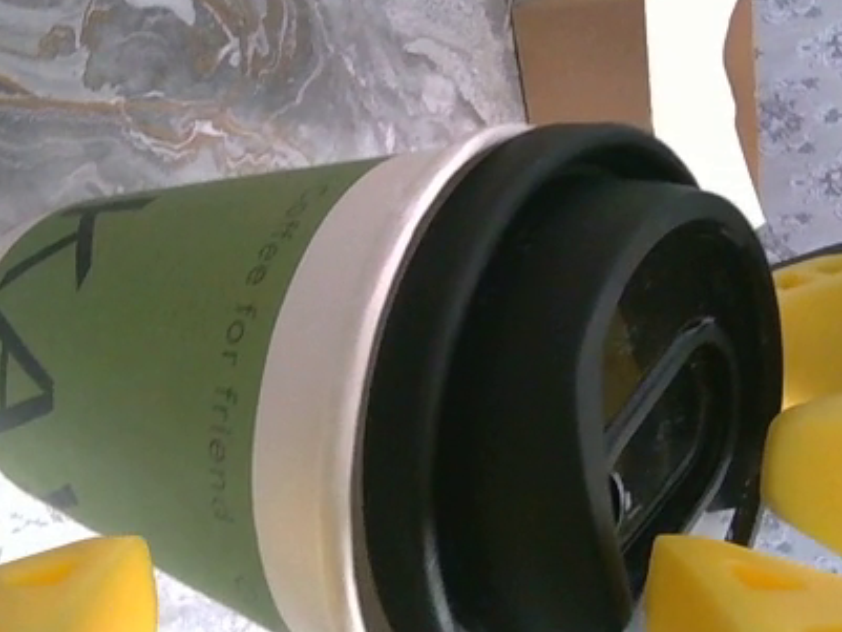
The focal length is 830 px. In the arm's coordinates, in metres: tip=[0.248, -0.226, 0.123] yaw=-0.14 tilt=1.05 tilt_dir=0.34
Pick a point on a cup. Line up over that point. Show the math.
Cup: pixel (171, 376)
Going straight down, the gripper lands at: (399, 582)
Offset right in the image ≈ -0.004 m
Offset up in the image ≈ 0.022 m
Image right, in the arm's axes = (cos(yaw), sin(yaw)) = (cos(-0.14), sin(-0.14)) = (0.990, -0.140)
Image up, in the arm's axes = (-sin(yaw), cos(yaw)) = (0.140, 0.990)
Move = offset right * image right + offset up * image up = -0.004 * (0.990, -0.140) + 0.022 * (0.140, 0.990) = (-0.001, 0.022) m
Target = tip + move = (0.248, -0.226) + (-0.001, 0.022) = (0.247, -0.204) m
Length of the move = sqrt((-0.001)^2 + 0.022^2) = 0.022 m
Lined up already (within 0.02 m)? 0.022 >= 0.02, so no
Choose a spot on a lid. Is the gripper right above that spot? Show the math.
Lid: pixel (588, 420)
Going straight down, the gripper lands at: (399, 582)
Offset right in the image ≈ 0.004 m
Offset up in the image ≈ 0.020 m
Image right, in the arm's axes = (cos(yaw), sin(yaw)) = (cos(-0.14), sin(-0.14)) = (0.990, -0.140)
Image up, in the arm's axes = (-sin(yaw), cos(yaw)) = (0.140, 0.990)
Move = offset right * image right + offset up * image up = 0.004 * (0.990, -0.140) + 0.020 * (0.140, 0.990) = (0.007, 0.019) m
Target = tip + move = (0.248, -0.226) + (0.007, 0.019) = (0.255, -0.207) m
Length of the move = sqrt(0.007^2 + 0.019^2) = 0.02025 m
Lined up (within 0.02 m)? 0.02025 >= 0.02, so no
